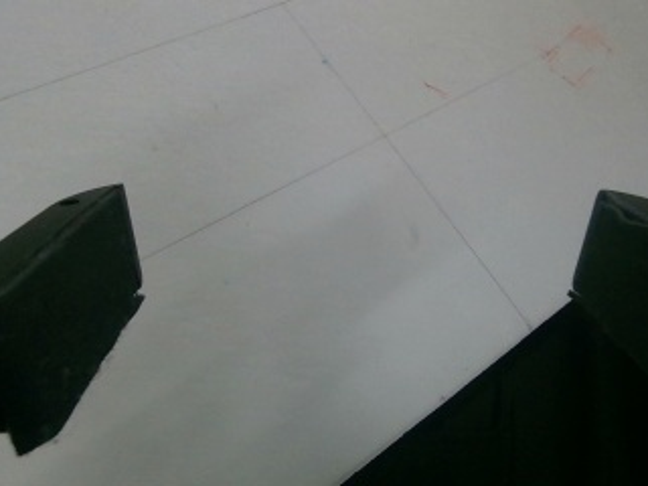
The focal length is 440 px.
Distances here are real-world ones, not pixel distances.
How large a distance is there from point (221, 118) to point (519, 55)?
0.547ft

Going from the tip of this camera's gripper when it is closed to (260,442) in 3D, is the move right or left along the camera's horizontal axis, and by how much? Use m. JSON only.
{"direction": "left", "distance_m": 0.028}

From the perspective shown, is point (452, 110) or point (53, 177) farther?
point (452, 110)

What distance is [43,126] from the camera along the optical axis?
7.22 inches

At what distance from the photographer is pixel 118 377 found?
0.502 feet

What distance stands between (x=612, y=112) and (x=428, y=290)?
0.16 meters

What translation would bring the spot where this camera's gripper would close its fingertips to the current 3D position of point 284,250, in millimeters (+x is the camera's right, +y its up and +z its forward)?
(-22, -7, 72)

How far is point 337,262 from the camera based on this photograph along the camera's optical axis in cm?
18.1

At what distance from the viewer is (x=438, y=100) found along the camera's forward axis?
220mm

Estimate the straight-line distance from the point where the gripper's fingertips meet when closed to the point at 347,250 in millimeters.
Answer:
76

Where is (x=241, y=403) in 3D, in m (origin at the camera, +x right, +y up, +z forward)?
(-0.029, -0.057, 0.156)

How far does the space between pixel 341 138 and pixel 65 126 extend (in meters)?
0.12

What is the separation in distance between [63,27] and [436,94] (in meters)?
0.18

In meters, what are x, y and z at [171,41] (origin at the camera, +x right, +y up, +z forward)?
(-0.073, 0.096, 0.209)

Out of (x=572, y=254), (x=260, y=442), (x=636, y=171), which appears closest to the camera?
(x=260, y=442)

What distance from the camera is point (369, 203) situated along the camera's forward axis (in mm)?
193

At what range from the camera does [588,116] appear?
23.2cm

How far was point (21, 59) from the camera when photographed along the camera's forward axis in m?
0.19

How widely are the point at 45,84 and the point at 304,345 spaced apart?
158 millimetres

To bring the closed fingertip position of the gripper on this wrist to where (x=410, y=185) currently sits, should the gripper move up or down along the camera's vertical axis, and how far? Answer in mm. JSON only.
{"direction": "up", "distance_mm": 22}

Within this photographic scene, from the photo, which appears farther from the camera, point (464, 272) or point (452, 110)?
point (452, 110)

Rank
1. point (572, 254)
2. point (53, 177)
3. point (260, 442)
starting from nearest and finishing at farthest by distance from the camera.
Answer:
1. point (260, 442)
2. point (53, 177)
3. point (572, 254)

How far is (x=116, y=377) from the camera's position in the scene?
0.15m

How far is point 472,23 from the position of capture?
0.24 meters

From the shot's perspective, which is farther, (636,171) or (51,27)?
(636,171)

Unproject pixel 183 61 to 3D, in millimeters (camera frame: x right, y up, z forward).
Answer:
(-66, 85, 206)

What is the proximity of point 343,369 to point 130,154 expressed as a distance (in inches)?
4.86
